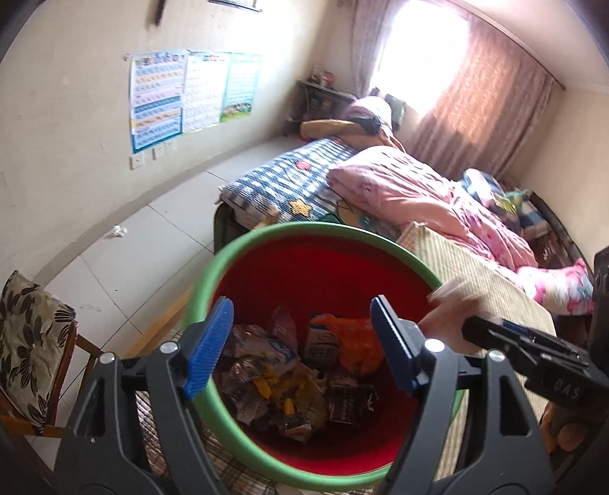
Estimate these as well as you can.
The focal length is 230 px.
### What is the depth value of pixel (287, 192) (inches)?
36.8in

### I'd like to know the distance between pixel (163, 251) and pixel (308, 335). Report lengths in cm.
114.2cm

